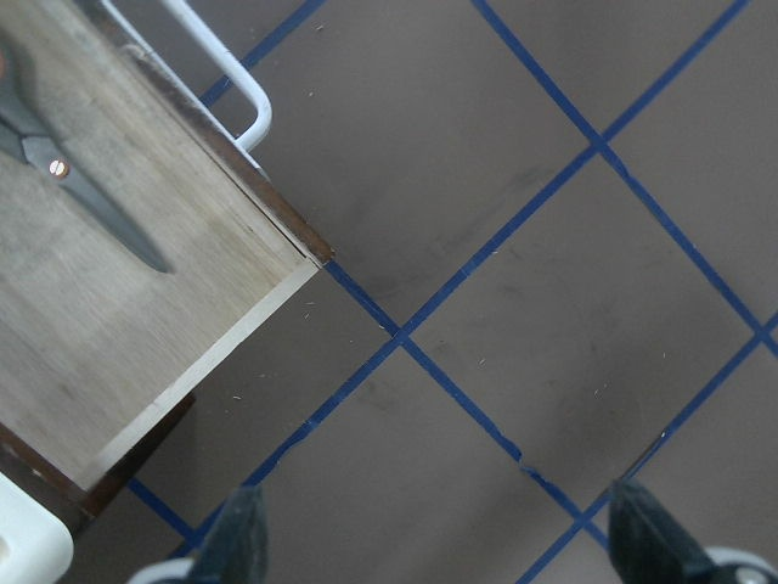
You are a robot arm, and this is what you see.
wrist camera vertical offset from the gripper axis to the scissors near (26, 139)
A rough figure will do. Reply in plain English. Moving 13 centimetres up aligns it.
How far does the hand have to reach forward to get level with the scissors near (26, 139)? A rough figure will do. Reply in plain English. 16 centimetres.
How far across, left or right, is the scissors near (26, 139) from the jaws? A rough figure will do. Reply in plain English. Approximately 22 centimetres to the left.
